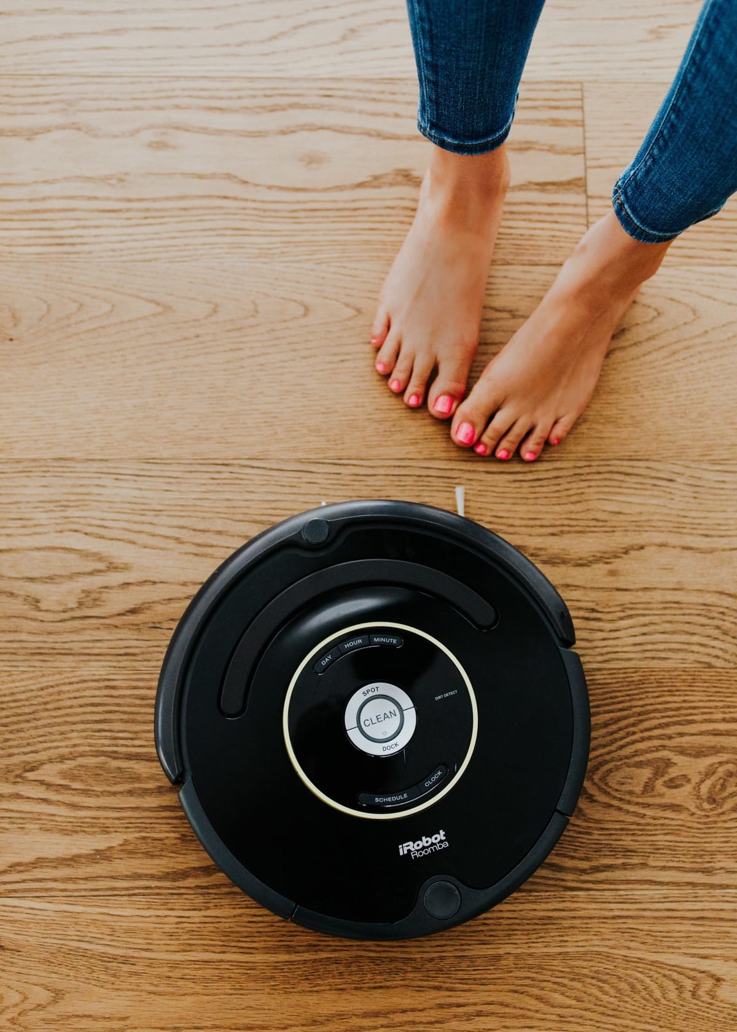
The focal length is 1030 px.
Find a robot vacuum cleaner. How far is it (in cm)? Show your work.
Position in the image: (376, 719)
Endpoints: (329, 508), (419, 935)
Apparent span = sqrt((419 - 329)**2 + (935 - 508)**2) = 436 px
True span ~ 34.0 cm
Distance = focal length * true span / apparent span = 1030 * 34.0 / 436 = 80.3 cm
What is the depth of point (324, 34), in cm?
97.9
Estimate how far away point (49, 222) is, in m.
0.95
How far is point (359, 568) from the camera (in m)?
0.83
